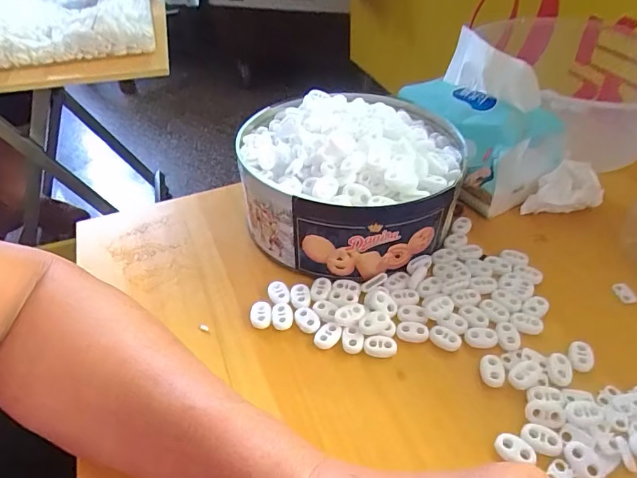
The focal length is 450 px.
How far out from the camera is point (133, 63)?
71.3 centimetres

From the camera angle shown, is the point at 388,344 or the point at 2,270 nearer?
the point at 2,270

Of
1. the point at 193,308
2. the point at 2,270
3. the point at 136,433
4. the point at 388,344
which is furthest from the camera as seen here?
the point at 193,308

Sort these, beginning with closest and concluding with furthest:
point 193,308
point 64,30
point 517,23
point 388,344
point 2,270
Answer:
point 2,270, point 388,344, point 193,308, point 517,23, point 64,30

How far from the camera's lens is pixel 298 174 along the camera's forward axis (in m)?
0.348

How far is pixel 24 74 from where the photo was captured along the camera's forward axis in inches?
27.67

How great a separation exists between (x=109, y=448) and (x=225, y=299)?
0.141 metres

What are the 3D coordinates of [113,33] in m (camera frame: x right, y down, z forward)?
(-0.325, -0.327, 0.728)

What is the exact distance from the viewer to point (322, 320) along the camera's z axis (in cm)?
32.8

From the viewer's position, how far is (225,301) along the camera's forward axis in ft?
1.150

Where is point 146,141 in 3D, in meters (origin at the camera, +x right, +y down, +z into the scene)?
(-0.601, -0.342, 1.598)

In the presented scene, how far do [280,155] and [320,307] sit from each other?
0.127 m

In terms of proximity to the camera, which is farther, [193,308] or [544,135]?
[544,135]

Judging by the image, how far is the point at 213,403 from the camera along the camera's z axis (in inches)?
8.25

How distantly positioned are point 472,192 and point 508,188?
0.032m

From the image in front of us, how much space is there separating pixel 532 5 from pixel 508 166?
0.428 meters

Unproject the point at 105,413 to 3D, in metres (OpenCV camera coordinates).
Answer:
(-0.104, 0.086, 0.225)

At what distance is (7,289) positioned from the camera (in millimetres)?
248

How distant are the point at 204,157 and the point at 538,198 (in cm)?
125.7

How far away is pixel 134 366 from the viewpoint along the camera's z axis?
0.231 m

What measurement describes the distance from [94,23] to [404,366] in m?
0.732

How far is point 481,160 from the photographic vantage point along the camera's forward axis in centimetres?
39.1

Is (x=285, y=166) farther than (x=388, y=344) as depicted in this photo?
Yes
